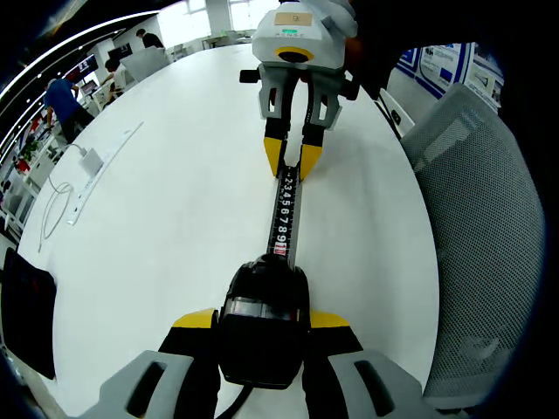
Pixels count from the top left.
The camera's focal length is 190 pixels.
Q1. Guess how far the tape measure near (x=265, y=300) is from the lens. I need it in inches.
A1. Approx. 3.3 in

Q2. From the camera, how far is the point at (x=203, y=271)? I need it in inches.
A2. Approx. 6.7 in

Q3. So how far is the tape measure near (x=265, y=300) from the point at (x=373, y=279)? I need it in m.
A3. Approx. 0.131 m

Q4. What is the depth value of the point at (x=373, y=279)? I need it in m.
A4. Approx. 0.158 m

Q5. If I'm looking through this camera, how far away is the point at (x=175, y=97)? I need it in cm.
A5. Approx. 40.6 cm

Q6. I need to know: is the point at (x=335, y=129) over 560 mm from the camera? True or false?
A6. False

